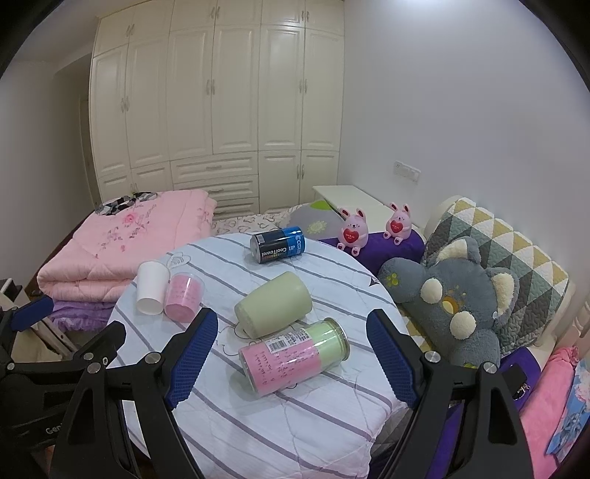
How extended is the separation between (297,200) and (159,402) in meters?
2.21

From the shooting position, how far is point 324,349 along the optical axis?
0.25 m

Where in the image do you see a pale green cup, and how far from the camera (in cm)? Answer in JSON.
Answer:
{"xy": [274, 305], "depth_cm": 32.1}

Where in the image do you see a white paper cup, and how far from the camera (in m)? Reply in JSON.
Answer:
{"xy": [150, 287], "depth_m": 0.339}

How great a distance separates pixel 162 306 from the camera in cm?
34.4

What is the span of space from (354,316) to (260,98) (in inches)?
75.19

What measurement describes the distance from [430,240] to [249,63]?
1881 millimetres

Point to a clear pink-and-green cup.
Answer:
(293, 357)

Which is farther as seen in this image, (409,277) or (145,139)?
(145,139)

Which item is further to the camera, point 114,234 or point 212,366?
point 114,234

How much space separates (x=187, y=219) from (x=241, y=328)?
95.2 cm

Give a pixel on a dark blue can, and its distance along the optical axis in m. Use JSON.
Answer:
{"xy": [277, 245], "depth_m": 0.480}

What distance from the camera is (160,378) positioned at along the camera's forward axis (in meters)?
0.06

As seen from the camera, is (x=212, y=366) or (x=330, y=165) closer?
(x=212, y=366)

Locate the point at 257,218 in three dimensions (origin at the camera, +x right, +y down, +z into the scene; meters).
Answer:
(-0.249, -0.251, 1.651)

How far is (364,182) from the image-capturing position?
5.669 ft

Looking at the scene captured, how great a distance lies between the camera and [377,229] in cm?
121.1

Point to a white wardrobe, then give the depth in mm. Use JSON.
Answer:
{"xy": [218, 111], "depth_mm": 1558}

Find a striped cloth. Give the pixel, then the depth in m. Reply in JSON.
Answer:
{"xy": [258, 416], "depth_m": 0.223}

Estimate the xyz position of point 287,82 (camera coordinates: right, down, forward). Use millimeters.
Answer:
(-27, -1474, 1567)

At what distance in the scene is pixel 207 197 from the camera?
1.48 metres

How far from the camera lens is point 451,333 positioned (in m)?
0.56

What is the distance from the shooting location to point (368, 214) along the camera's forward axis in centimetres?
137.7
